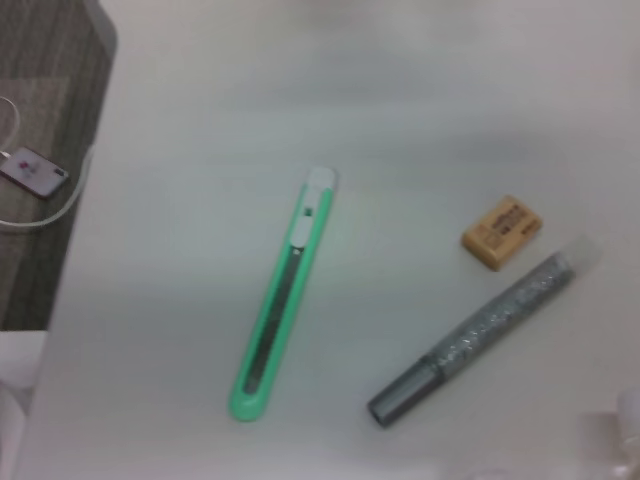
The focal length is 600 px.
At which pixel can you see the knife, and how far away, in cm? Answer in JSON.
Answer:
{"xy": [286, 295], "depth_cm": 27.9}

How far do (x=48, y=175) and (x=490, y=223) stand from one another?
118.3cm

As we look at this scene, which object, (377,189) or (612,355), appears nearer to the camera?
(612,355)

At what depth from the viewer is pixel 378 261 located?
0.29 metres

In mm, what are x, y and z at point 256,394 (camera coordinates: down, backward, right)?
(65, -258, -30)

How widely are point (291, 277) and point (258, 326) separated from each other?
0.03 meters

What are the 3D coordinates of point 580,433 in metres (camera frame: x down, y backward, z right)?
(0.078, -0.249, 0.103)

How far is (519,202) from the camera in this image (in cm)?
29.3

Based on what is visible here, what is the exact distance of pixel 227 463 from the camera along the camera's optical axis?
0.25 meters

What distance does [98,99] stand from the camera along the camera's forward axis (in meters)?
1.38

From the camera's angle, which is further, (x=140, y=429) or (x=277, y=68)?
(x=277, y=68)

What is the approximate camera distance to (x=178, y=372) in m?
0.27

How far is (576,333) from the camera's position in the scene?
270mm

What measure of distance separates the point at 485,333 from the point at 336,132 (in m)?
0.14

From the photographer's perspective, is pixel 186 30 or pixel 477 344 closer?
pixel 477 344

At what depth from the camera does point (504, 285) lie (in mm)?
283

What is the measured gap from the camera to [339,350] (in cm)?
27.0

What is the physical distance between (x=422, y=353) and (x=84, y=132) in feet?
4.08
